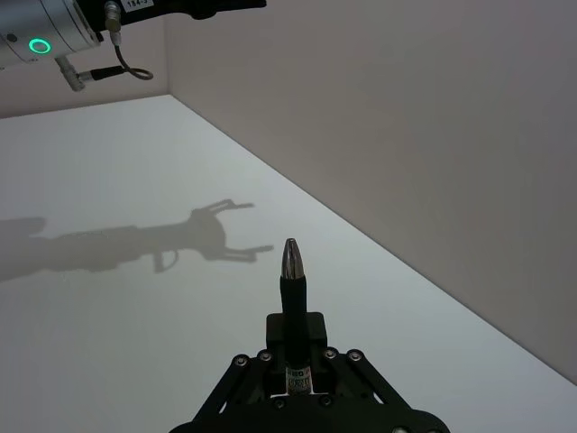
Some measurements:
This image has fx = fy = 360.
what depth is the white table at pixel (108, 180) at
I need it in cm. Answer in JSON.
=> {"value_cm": 57.9}
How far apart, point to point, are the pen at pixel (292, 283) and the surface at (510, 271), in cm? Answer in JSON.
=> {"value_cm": 36.2}
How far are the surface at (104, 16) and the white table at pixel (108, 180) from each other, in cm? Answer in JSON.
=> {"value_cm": 37.5}
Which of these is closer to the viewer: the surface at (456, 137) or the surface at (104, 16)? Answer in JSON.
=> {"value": "surface at (104, 16)"}
